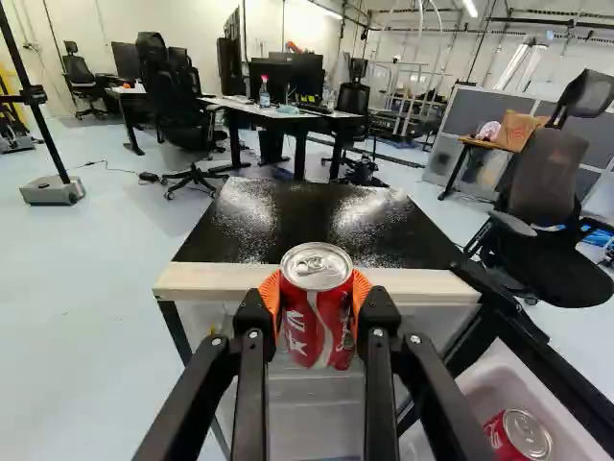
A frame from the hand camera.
the spot at pixel column 394, row 117 → the fridge at column 298, row 216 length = 5.83 meters
point-to-point distance the spot at pixel column 467, row 439–the red can at column 317, row 318 = 0.11 meters
the red can at column 317, row 318 camera depth = 0.18 meters
depth reading for the spot at pixel column 443, row 202 = 2.82 meters
the spot at pixel column 473, row 181 z distance from camera = 3.04 meters
more distant of the fridge at column 298, row 216 / the spot at pixel column 65, row 195 = the spot at pixel column 65, row 195
